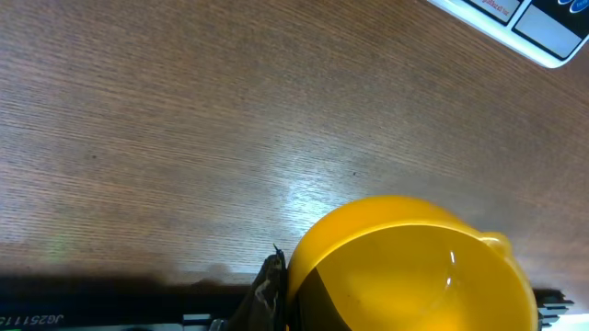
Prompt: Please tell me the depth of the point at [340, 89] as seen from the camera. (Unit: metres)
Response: 0.197

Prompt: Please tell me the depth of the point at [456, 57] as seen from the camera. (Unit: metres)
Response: 0.211

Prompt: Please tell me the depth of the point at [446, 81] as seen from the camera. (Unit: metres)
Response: 0.218

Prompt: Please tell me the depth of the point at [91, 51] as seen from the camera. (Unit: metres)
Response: 0.146

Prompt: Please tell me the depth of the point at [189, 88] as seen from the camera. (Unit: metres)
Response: 0.168

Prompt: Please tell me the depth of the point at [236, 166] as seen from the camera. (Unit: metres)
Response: 0.201

